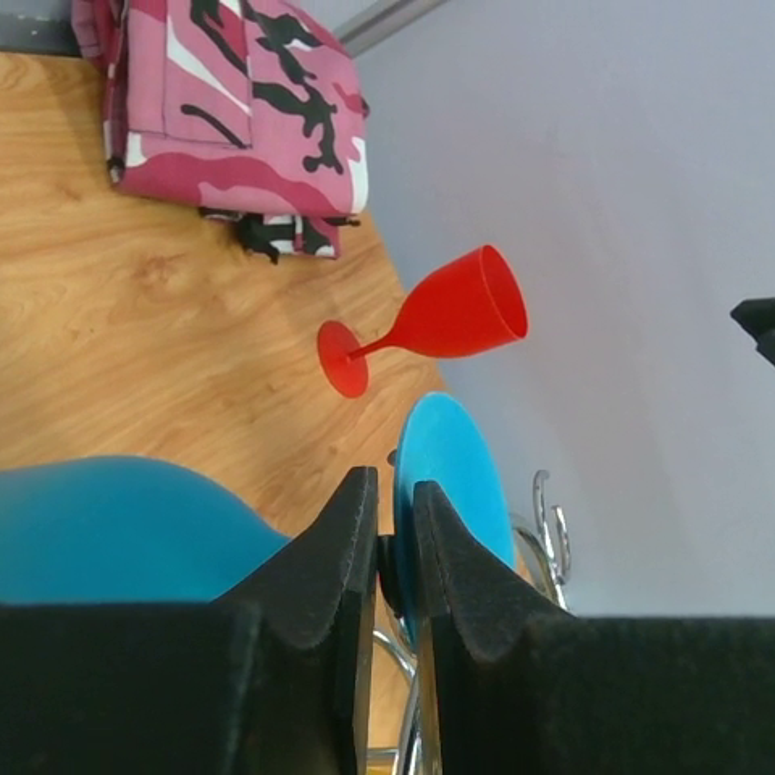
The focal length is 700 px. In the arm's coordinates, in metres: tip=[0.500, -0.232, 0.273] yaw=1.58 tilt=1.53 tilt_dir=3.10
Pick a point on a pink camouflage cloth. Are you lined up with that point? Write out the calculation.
Pink camouflage cloth: at (234, 104)
Spot straight below the gripper: (180, 552)
Error right in the picture ~ 0.045 m
Error up in the picture ~ 0.378 m
Picture right, in the arm's axes = (cos(yaw), sin(yaw)) = (cos(1.58), sin(1.58)) = (-0.009, 1.000)
Picture up, in the arm's axes = (-sin(yaw), cos(yaw)) = (-1.000, -0.009)
Move = error right * picture right + error up * picture up = 0.045 * (-0.009, 1.000) + 0.378 * (-1.000, -0.009) = (-0.378, 0.042) m
New position = tip + move = (0.500, -0.232) + (-0.378, 0.042) = (0.122, -0.190) m
Length of the move = sqrt((-0.378)**2 + 0.042**2) = 0.380 m
Lined up (within 0.02 m)? 0.380 >= 0.02, so no
